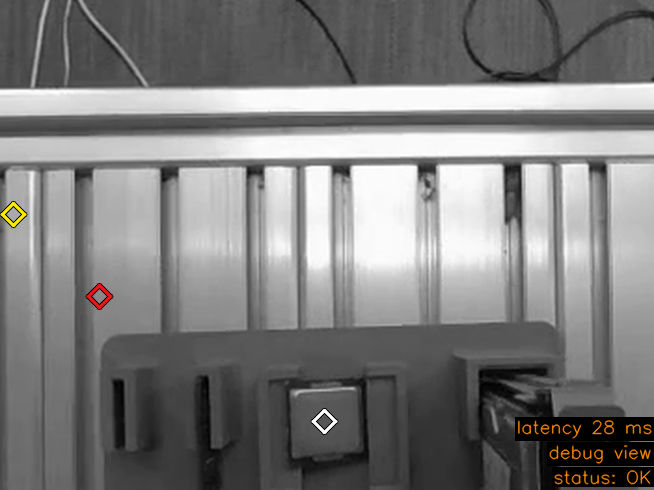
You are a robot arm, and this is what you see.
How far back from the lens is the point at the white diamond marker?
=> 0.319 m
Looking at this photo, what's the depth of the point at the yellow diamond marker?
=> 0.363 m
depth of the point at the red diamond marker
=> 0.355 m
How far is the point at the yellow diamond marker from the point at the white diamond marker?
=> 0.175 m
